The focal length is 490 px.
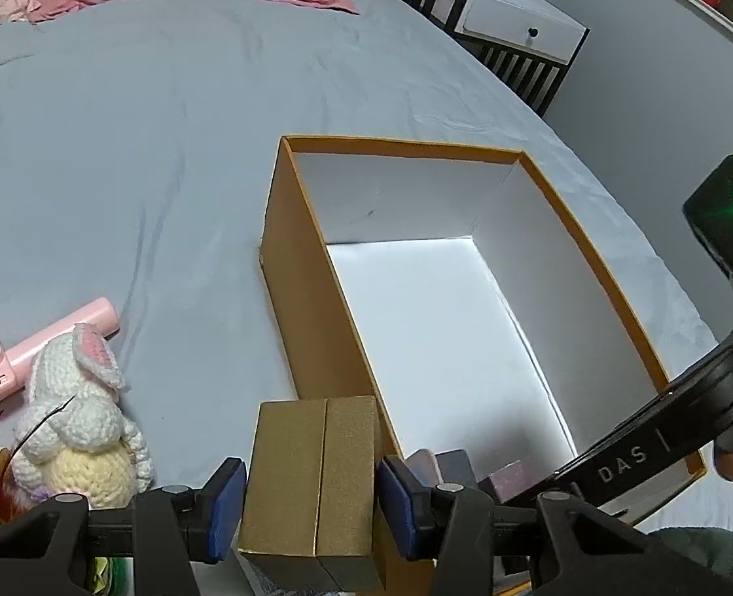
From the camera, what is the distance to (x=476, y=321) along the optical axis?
0.399m

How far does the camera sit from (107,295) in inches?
12.20

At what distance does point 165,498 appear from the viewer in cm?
8.7

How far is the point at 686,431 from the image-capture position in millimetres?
136

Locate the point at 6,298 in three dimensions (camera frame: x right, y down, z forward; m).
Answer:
(-0.259, -0.008, 0.281)

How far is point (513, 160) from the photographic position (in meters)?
0.380

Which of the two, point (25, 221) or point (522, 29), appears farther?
point (522, 29)

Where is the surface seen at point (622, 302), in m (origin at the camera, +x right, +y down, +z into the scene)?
(0.176, -0.001, 0.301)

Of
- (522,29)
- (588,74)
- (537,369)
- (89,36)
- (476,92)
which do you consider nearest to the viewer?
(537,369)

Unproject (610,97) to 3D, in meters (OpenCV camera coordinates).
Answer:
(0.686, -0.574, 1.150)

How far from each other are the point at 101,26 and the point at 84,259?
1.706 ft

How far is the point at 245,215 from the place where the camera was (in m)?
0.399

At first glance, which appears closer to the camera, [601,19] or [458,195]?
[458,195]

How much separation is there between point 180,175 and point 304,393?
0.800 ft

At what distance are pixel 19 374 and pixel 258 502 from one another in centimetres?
20.5

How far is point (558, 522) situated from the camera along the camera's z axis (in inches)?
3.08

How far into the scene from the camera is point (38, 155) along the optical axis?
38.0cm

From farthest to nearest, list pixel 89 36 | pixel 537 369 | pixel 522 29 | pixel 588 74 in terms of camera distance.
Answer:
1. pixel 588 74
2. pixel 522 29
3. pixel 89 36
4. pixel 537 369

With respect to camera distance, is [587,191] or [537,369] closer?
[537,369]

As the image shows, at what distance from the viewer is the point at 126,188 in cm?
38.1

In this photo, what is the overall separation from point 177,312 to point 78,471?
149 mm

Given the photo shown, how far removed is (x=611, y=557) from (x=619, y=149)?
1377 mm

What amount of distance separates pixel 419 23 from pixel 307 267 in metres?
0.897
